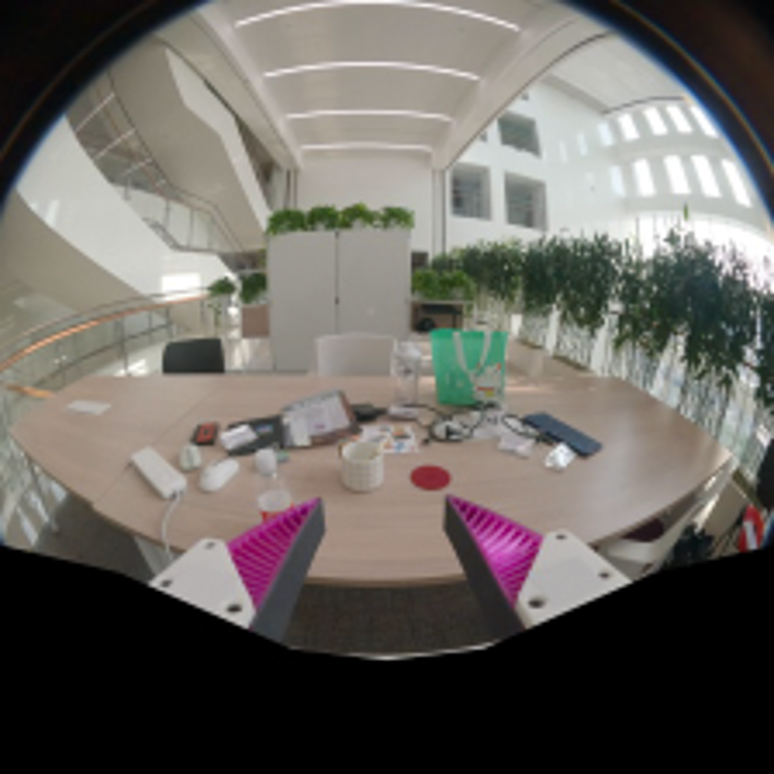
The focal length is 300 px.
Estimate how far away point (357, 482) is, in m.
0.578
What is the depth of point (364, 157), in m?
6.288
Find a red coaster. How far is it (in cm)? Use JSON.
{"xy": [430, 478], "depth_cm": 63.3}
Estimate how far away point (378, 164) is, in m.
6.391
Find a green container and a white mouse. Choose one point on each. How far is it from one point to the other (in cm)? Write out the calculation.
Green container: pixel (468, 367), depth: about 95.9 cm
White mouse: pixel (212, 478), depth: about 53.5 cm
Gap across the image: about 67.8 cm
Depth gap = 95.9 - 53.5 = 42.4 cm
Distance = sqrt(gap across the image^2 + depth gap^2) = sqrt(67.8^2 + 42.4^2) = 80.0 cm
